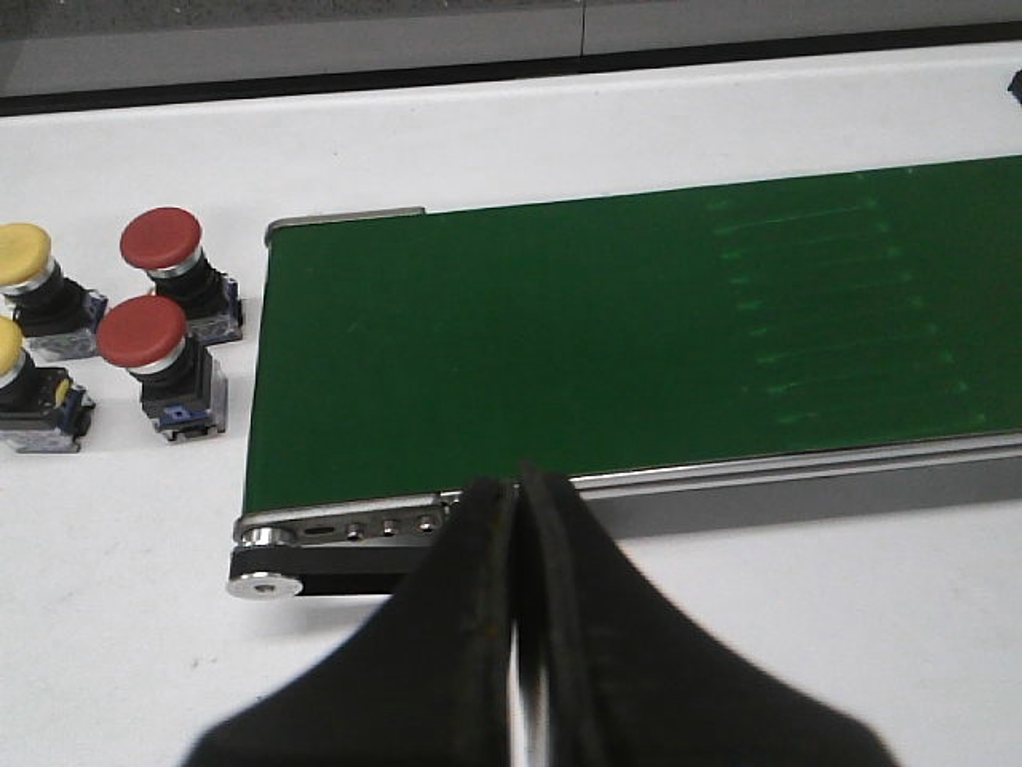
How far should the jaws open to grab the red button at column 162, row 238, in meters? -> 0.037 meters
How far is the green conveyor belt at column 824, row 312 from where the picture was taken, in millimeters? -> 350 millimeters
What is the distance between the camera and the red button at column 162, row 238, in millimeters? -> 378 millimeters
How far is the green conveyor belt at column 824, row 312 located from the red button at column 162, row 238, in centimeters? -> 30.9 centimeters
